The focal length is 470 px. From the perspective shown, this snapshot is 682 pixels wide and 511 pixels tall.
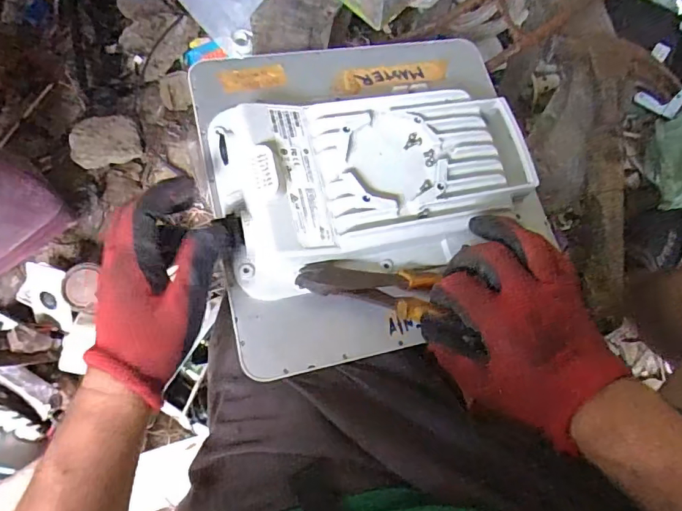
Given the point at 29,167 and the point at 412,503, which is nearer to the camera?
the point at 412,503

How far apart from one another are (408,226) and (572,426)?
0.619 ft

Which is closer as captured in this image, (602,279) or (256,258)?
(256,258)

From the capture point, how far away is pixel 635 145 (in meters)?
0.869

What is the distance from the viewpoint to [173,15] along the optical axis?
901 mm

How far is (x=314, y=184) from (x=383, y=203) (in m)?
0.059

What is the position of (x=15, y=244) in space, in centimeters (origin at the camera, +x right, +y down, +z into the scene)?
(-48.9, -1.6, 70.7)

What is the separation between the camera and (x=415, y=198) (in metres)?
0.400

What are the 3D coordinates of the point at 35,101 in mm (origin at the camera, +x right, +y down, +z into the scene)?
(-569, -287, 876)

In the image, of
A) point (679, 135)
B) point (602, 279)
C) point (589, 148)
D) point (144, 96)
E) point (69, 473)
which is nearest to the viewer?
point (69, 473)

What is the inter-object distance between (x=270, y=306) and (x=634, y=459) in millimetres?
264

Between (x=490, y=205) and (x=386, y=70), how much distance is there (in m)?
0.181

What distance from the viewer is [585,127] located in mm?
485

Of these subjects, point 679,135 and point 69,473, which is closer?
point 69,473

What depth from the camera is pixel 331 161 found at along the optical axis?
400mm

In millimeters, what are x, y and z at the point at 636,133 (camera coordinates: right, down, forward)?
(548, -227, 873)

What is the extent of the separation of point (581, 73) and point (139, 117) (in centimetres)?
73.5

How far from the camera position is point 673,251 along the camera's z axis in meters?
0.767

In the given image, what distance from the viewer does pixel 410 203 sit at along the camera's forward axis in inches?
15.71

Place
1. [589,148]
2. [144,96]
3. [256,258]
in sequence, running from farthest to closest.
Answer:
1. [144,96]
2. [589,148]
3. [256,258]

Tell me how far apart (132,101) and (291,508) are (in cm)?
79.4

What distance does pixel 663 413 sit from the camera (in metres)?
0.289

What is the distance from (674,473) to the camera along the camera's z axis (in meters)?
0.272
